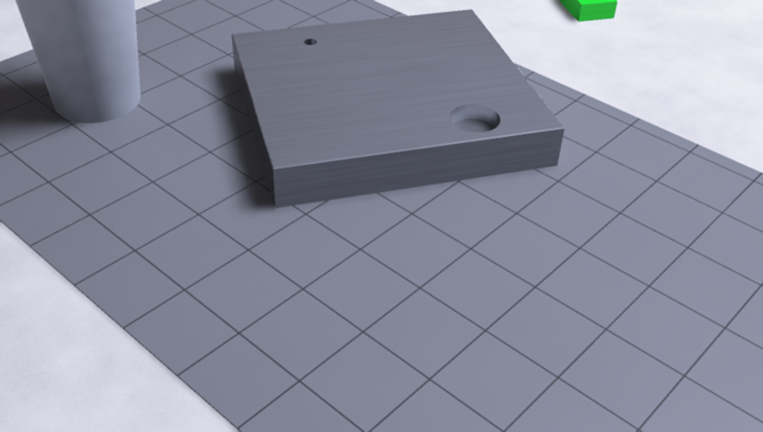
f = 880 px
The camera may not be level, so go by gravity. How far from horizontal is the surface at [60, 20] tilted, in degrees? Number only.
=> 85
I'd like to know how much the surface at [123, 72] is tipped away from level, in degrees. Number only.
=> 85
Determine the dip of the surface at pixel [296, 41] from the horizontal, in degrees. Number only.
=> 0
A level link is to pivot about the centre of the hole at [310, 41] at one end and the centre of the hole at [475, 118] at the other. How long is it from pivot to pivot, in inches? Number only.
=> 4.7
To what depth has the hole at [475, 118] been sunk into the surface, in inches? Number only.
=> 0.4
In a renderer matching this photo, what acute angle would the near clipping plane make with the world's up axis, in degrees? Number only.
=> 40
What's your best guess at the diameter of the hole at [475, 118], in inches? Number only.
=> 1.0
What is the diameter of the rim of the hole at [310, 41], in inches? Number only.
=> 0.3
